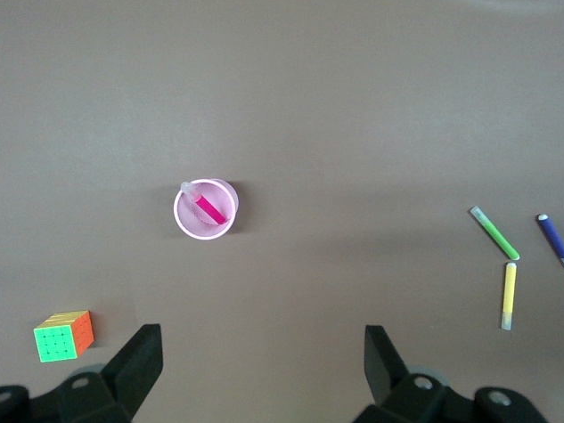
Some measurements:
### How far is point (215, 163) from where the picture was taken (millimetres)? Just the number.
596

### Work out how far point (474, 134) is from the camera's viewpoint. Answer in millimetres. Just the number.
609

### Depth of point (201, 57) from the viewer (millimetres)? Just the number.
571

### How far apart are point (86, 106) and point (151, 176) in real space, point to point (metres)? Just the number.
0.154

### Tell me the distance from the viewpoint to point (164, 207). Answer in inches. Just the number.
23.7

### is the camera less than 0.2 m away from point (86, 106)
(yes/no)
no

